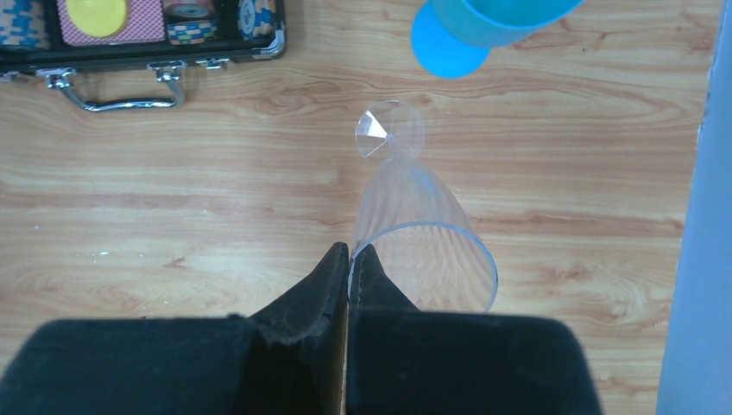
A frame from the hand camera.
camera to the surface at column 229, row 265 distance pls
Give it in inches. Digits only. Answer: 14.7
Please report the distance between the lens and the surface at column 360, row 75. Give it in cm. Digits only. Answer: 34.3
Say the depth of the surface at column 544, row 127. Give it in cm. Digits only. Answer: 34.9
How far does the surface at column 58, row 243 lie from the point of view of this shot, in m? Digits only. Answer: 0.372
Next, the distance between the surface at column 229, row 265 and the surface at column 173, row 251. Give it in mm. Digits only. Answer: 58
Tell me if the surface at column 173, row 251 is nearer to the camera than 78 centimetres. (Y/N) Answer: Y.
